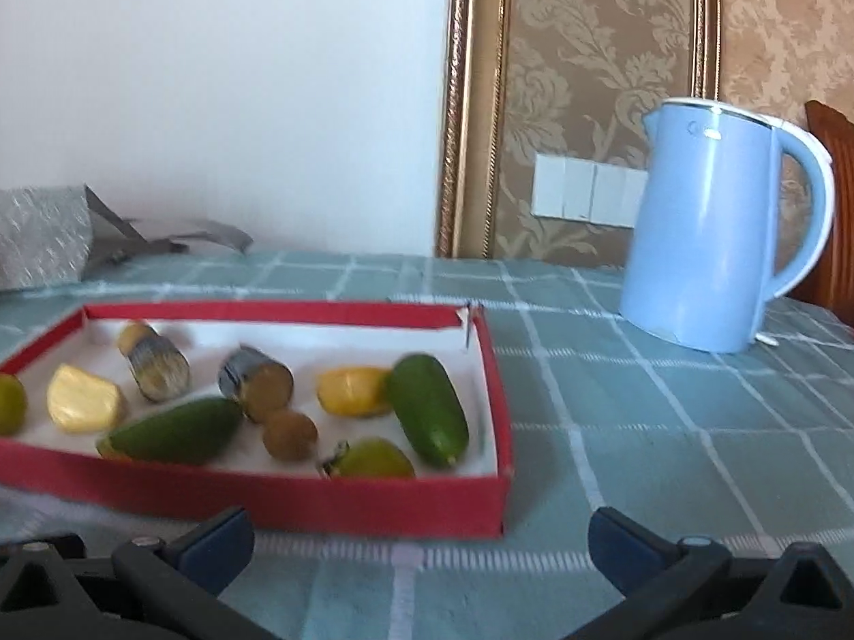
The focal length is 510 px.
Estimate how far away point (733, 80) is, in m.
0.605
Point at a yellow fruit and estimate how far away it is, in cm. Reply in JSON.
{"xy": [347, 390], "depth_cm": 27.3}
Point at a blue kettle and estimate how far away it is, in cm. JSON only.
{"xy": [699, 286], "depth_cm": 40.8}
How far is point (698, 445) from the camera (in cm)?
28.1
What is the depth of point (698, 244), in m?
0.400
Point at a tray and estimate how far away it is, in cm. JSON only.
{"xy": [461, 504], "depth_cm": 19.4}
